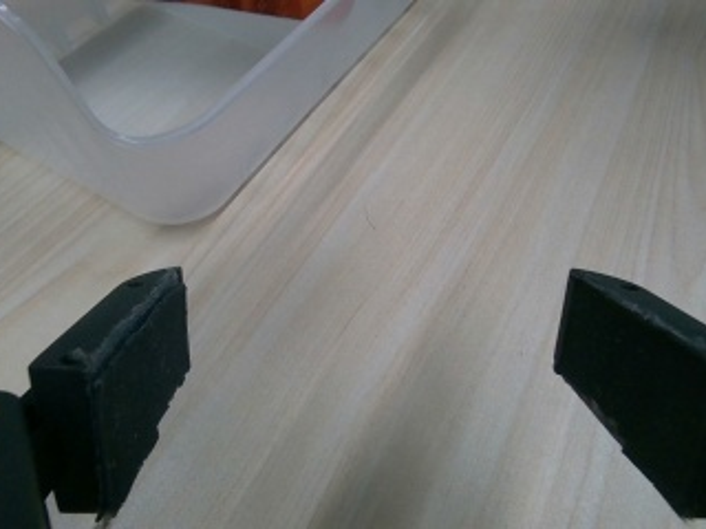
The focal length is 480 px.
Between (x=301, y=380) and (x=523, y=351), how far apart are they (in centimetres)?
7.2

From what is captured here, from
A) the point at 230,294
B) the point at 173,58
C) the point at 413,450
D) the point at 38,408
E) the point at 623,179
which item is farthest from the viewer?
the point at 173,58

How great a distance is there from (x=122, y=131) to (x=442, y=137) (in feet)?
0.45

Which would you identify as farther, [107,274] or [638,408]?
[107,274]

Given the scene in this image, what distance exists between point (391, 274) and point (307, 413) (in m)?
0.06

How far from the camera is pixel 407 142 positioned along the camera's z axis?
204mm

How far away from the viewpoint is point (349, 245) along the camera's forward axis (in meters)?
0.17

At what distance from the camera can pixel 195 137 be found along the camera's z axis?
134 mm

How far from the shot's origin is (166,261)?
168 mm

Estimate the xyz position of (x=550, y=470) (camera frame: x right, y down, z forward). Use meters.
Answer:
(0.056, 0.059, 0.138)

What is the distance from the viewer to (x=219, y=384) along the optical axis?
146 mm

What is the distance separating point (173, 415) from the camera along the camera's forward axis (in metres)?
0.14

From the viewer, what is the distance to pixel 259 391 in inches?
5.74

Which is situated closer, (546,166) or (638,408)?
(638,408)

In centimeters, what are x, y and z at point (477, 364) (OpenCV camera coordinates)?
(3.9, 3.2, 15.4)

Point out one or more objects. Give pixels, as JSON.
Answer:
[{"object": "clear bin", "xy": [162, 113]}]

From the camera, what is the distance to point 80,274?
6.45 inches

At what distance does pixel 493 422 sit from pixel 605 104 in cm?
16.0
